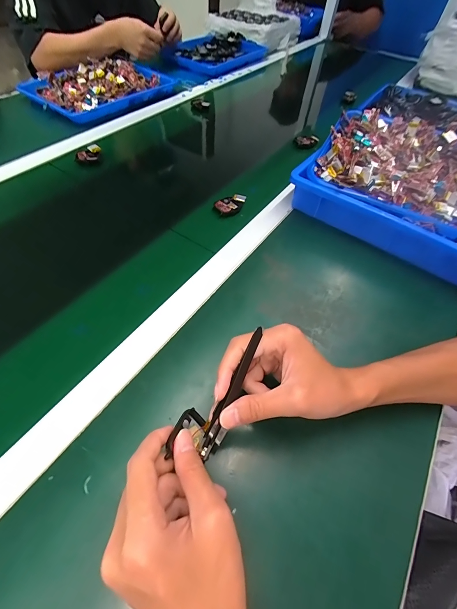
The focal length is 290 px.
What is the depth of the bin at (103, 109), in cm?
74.1
